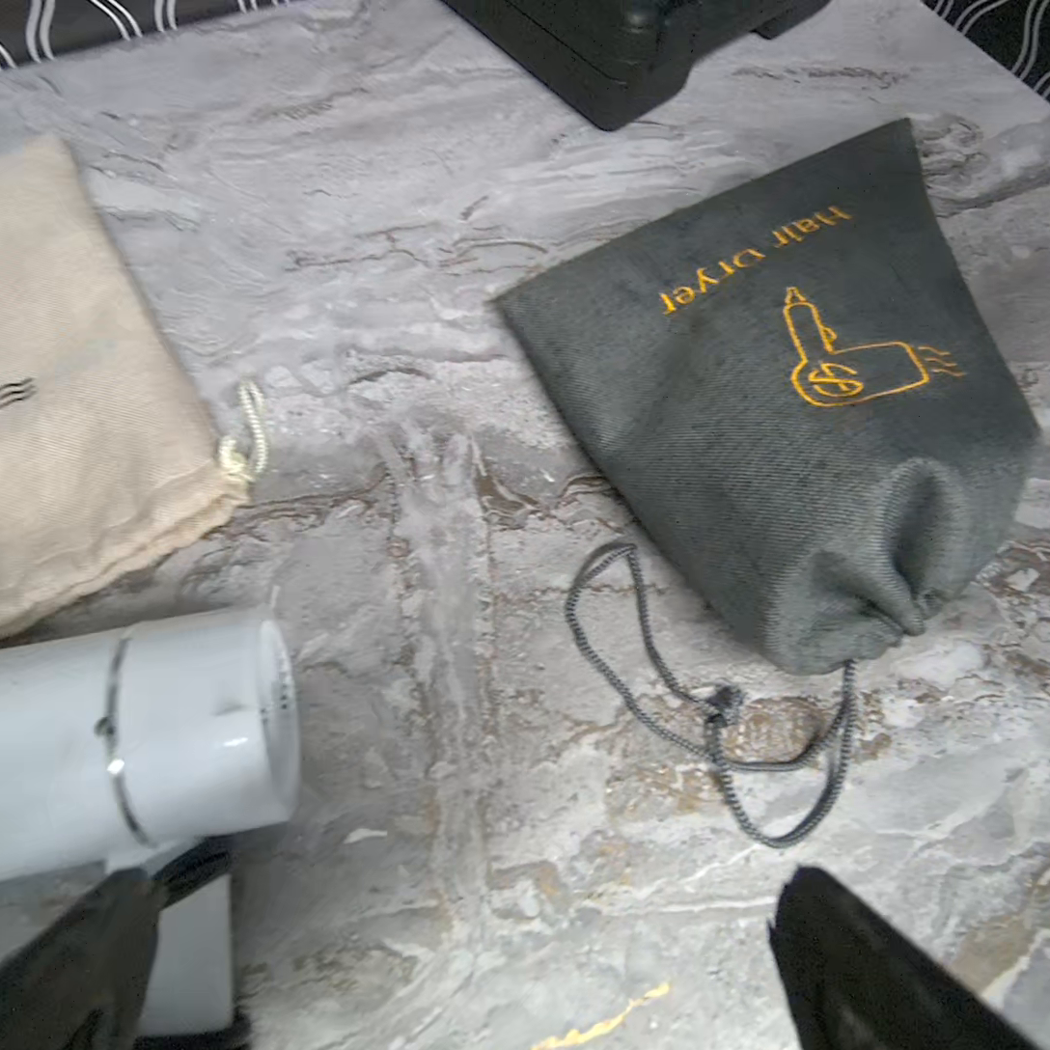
### will need to grip the dark grey pouch near [767, 359], how wide is it
Use cm. Just the number.
15.5

### At what distance from the camera does the dark grey pouch near [767, 359] appear? Use cm. Just the number.
25.5

